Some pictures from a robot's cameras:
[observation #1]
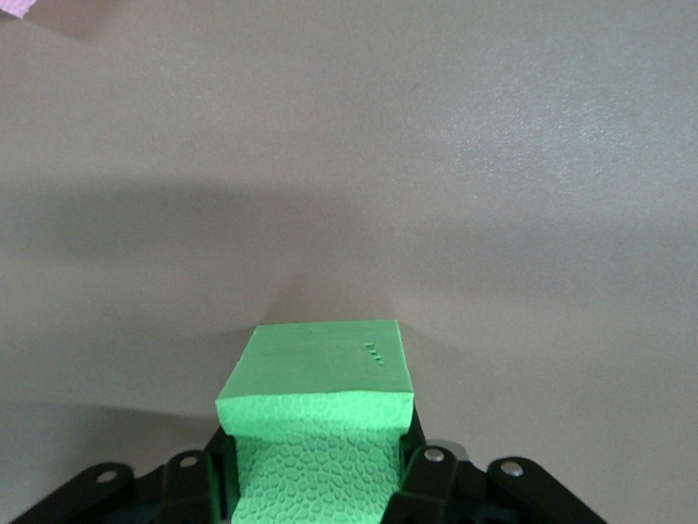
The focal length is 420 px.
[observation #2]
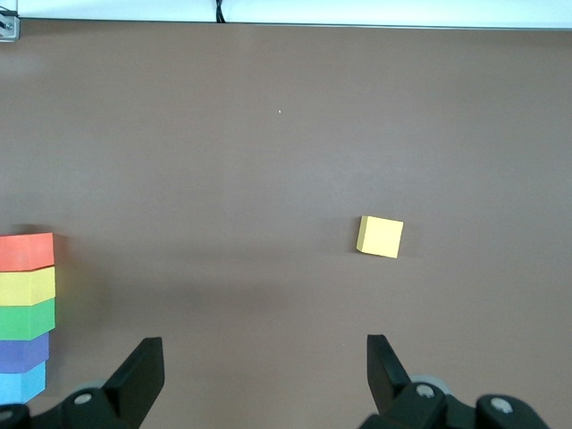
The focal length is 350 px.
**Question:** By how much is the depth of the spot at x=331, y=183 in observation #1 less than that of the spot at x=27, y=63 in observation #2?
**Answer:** 19.3 in

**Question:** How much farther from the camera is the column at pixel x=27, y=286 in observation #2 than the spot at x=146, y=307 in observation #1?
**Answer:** 16.5 in

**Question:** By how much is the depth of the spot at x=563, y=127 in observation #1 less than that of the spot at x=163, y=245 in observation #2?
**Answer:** 19.4 in

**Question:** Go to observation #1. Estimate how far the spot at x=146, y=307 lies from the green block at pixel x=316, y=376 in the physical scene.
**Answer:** About 3.8 in

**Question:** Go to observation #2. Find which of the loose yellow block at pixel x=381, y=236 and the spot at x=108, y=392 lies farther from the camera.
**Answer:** The loose yellow block at pixel x=381, y=236

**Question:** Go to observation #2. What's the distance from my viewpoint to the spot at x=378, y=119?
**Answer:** About 25.0 in

